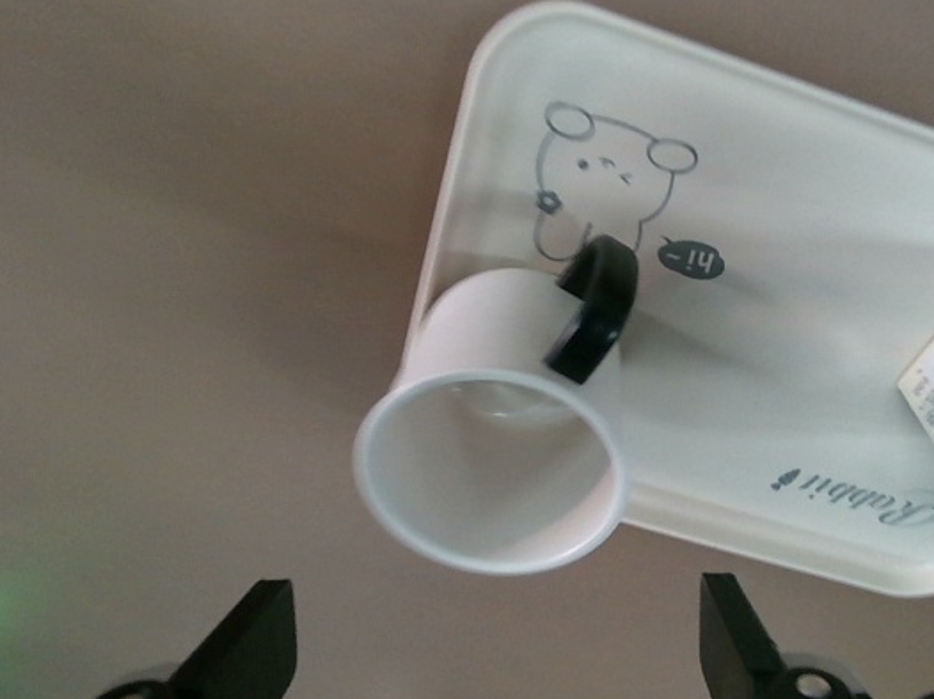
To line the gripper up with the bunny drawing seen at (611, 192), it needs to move 3.6 cm right.
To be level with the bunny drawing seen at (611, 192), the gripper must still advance 11.7 cm.
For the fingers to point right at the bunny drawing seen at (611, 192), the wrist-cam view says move up.
